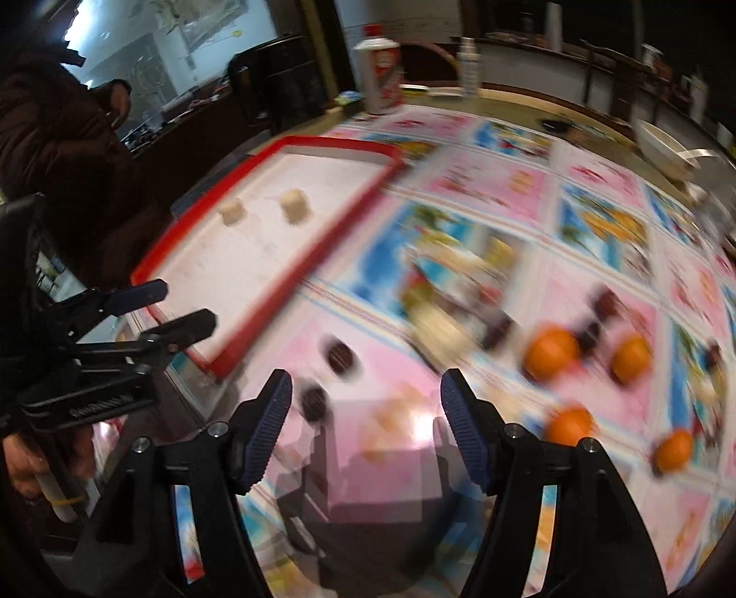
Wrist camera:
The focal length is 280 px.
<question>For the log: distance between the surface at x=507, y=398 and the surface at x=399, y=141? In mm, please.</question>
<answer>about 358 millimeters</answer>
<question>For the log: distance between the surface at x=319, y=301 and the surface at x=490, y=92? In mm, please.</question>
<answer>about 694 millimeters</answer>
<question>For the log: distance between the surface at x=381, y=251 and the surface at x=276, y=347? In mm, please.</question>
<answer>about 117 millimeters</answer>
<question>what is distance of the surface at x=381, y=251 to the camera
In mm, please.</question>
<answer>about 240 millimeters</answer>
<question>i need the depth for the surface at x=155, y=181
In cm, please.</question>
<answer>about 90.3 centimeters</answer>
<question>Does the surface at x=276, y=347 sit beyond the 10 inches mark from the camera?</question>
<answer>no</answer>
